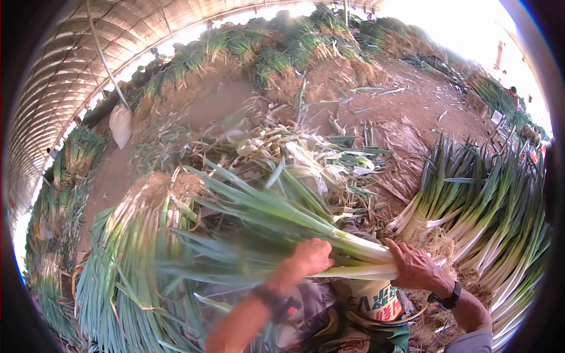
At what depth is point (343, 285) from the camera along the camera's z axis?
0.464 m

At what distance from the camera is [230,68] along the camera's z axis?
1701mm

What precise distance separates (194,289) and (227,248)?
0.250 meters

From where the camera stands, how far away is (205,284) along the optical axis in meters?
0.524

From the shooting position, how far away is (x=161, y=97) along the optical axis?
5.572ft

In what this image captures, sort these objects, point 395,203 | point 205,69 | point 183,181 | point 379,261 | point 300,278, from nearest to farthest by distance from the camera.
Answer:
1. point 300,278
2. point 379,261
3. point 183,181
4. point 395,203
5. point 205,69

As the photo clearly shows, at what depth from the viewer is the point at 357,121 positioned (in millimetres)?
1238

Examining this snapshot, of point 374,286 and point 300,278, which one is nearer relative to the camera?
point 300,278

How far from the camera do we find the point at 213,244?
1.569 feet

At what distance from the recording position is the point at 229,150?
1.167 meters

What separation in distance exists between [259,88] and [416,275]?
1.884 metres

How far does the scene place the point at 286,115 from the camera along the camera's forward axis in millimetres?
1416

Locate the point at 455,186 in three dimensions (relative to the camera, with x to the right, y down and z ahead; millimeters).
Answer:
(832, 11, 569)

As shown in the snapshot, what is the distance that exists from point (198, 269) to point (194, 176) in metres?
0.406

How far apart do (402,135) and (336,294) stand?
1.192m

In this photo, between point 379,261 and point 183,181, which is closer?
point 379,261

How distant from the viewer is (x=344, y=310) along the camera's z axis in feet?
1.366

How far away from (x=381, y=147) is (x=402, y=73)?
1484 millimetres

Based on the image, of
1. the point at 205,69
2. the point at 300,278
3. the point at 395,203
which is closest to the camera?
the point at 300,278

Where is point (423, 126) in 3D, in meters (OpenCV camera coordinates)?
(1.152, -0.472, 1.092)

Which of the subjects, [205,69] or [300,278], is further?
[205,69]

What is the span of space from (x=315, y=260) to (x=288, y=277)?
66 mm

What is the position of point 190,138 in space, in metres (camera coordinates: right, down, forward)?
(-0.753, -0.368, 1.317)
